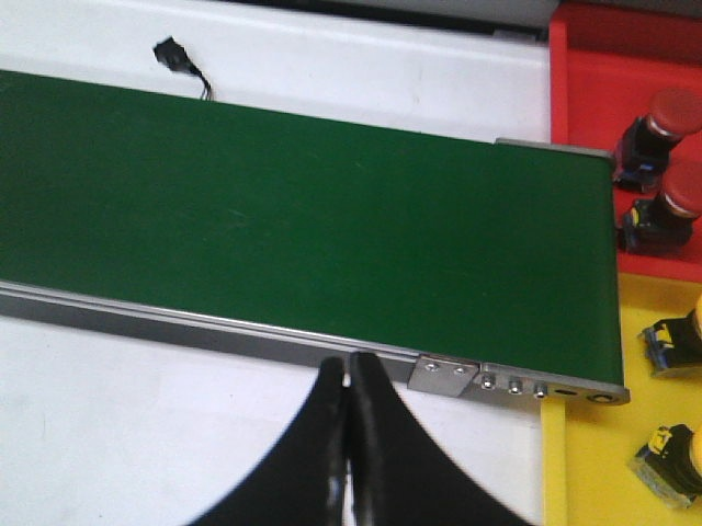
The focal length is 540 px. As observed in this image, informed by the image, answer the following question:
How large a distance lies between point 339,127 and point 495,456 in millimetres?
231

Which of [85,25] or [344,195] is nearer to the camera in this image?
[344,195]

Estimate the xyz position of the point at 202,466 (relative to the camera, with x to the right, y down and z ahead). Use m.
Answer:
(-0.088, 0.132, 0.331)

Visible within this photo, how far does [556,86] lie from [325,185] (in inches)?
8.66

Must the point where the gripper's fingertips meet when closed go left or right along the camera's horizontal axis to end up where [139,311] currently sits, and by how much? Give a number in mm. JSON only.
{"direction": "left", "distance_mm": 121}

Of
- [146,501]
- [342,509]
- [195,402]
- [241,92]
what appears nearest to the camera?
[342,509]

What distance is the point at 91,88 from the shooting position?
0.370m

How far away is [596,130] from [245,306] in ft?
1.063

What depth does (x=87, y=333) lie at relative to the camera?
36.7 cm

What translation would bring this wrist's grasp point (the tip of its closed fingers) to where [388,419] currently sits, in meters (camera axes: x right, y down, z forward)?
(0.004, -0.005, -0.031)

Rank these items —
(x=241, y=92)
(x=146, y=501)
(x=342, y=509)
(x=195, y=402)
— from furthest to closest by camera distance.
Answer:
(x=241, y=92) > (x=195, y=402) > (x=146, y=501) > (x=342, y=509)

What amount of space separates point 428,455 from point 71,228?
306 millimetres

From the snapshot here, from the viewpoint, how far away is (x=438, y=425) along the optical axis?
1.129ft

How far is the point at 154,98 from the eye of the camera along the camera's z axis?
367mm

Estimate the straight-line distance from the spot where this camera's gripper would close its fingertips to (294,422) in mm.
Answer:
34

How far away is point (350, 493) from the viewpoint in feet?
0.311

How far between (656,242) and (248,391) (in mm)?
288

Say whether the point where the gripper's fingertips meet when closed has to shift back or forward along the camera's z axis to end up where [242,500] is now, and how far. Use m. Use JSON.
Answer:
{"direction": "back", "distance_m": 0.051}

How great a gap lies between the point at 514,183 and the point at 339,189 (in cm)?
11.1

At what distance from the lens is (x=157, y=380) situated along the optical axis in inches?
13.94

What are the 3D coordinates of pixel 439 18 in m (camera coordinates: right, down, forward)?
(0.084, -0.212, 0.497)

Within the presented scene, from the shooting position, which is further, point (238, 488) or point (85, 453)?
point (85, 453)

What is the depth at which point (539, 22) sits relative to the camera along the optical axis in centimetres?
47.9

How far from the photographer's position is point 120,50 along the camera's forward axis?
48.2cm

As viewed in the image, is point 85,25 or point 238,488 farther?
point 85,25

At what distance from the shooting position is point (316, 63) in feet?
1.574

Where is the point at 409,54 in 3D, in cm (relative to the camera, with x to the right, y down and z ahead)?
(5.5, -17.5, 48.4)
